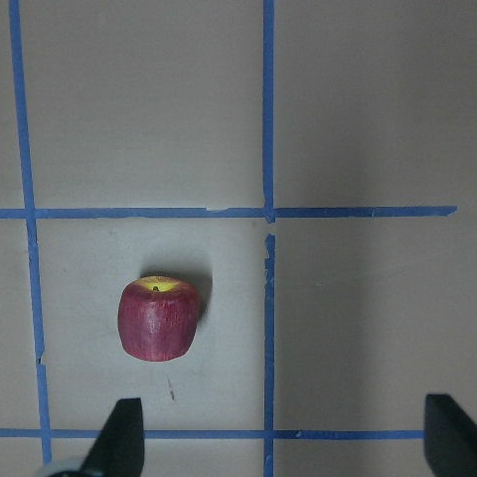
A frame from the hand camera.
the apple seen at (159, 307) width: 0.071 m
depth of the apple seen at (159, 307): 0.405 m
